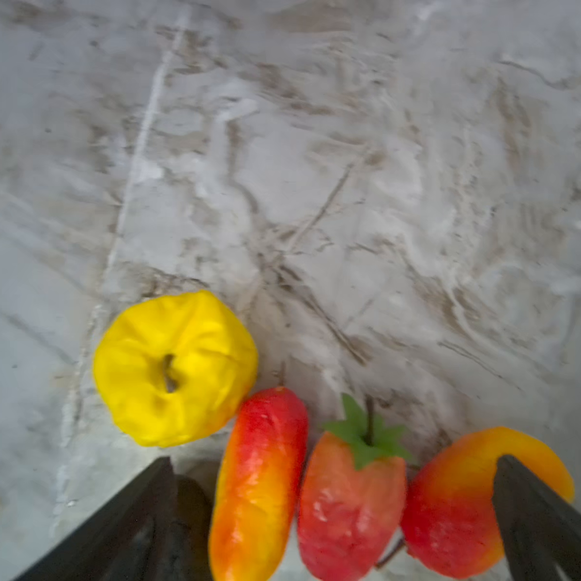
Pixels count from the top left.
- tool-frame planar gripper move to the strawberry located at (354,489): right 9 millimeters, down 48 millimeters
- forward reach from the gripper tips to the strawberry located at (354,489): 26 millimeters
